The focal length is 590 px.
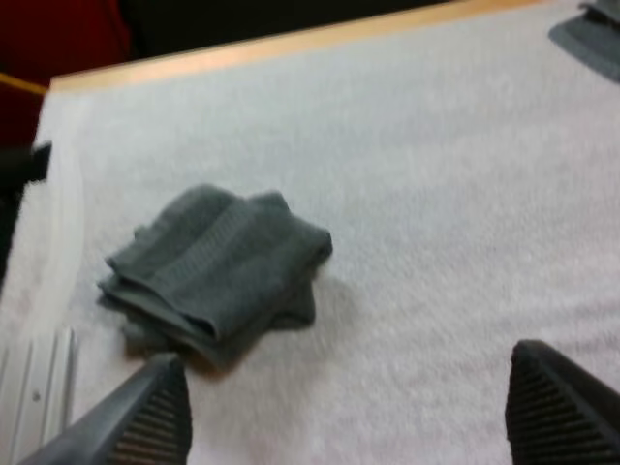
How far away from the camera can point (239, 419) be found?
417 millimetres

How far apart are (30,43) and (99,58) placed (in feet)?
0.417

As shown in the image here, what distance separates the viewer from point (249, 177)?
609mm

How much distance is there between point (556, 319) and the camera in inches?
17.68

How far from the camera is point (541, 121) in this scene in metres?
0.615

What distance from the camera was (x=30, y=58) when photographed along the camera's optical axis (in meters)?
1.134

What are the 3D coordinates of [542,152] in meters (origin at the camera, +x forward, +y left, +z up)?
(0.582, -0.216, 0.089)

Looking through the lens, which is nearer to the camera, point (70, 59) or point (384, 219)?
point (384, 219)

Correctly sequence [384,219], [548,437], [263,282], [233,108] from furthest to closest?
1. [233,108]
2. [384,219]
3. [263,282]
4. [548,437]

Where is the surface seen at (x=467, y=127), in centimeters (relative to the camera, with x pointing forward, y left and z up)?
(62.4, -15.3, 12.2)

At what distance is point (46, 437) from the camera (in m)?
0.415

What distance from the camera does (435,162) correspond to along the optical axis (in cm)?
59.1

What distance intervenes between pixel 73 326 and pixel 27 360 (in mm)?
46

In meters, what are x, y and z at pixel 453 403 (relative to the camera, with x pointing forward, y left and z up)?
(0.410, -0.091, -0.111)

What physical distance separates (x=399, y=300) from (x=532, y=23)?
466 mm

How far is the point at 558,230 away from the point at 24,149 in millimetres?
593

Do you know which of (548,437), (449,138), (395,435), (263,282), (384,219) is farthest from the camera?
(449,138)

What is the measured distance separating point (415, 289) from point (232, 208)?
171mm

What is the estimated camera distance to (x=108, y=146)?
0.677 metres

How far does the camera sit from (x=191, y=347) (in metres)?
0.463

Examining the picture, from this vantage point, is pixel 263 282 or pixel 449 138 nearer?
pixel 263 282

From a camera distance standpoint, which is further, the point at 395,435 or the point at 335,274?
the point at 335,274

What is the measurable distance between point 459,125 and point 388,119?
7.6 centimetres
